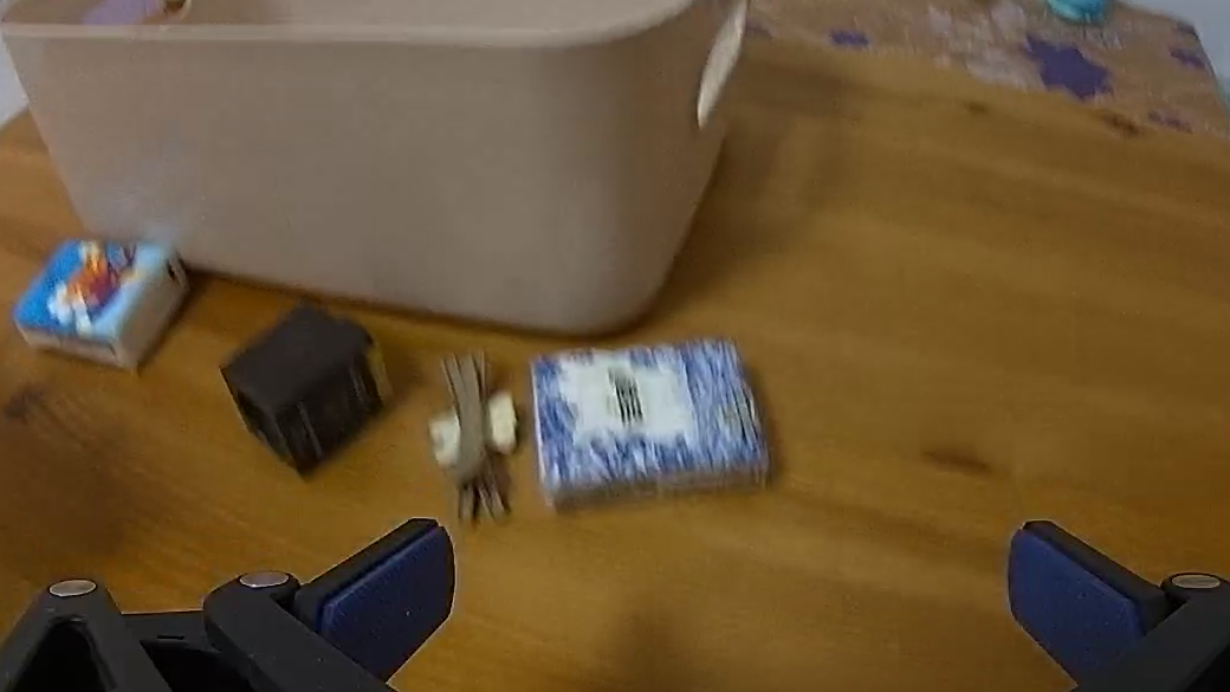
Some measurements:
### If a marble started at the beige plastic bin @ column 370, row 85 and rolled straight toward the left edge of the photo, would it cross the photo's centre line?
no

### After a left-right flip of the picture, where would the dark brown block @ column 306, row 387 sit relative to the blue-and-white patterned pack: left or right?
right

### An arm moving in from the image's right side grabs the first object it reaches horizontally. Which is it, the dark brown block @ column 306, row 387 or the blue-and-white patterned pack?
the blue-and-white patterned pack

